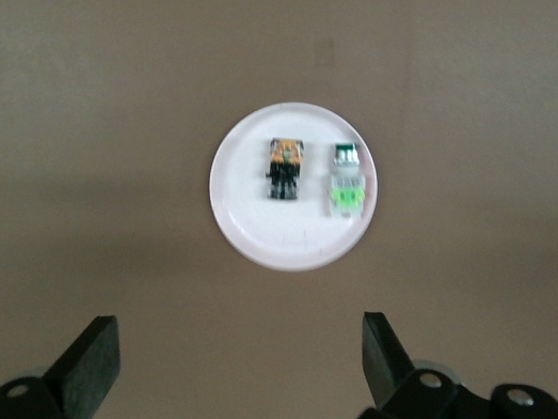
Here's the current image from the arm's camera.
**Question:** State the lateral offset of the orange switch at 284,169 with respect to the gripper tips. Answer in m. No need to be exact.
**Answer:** right 0.03 metres

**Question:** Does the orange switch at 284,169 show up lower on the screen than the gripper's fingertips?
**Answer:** no

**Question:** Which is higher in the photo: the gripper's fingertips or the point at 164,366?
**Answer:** the gripper's fingertips

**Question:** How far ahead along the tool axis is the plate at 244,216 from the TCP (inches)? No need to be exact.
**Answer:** 12 inches

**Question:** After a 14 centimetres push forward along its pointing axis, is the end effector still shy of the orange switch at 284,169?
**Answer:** yes

